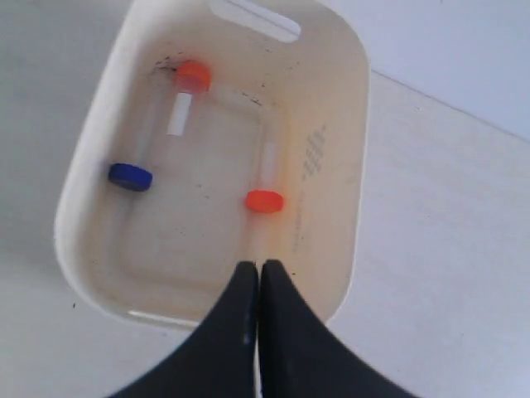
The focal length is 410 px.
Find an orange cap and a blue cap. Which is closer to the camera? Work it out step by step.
Orange cap: at (263, 200), depth: about 37.6 cm
Blue cap: at (131, 176), depth: about 33.9 cm
Depths: 33.9 < 37.6
Answer: blue cap
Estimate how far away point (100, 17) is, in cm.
40.4
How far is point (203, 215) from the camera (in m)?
0.379
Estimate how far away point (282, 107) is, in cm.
42.2
